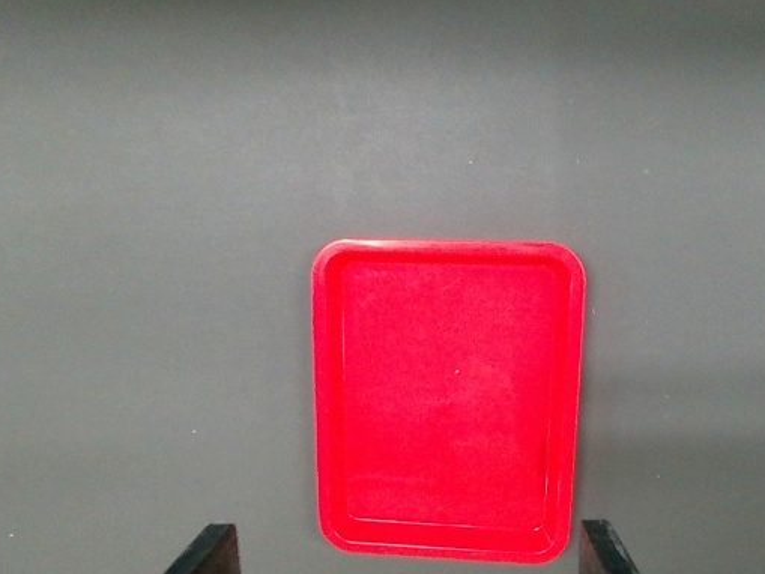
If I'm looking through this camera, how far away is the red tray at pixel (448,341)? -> 59.8cm.
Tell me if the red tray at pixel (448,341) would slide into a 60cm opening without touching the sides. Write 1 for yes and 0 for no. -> 1
